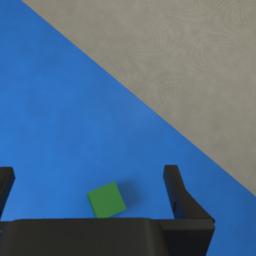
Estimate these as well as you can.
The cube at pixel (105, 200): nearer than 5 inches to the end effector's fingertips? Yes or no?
No.
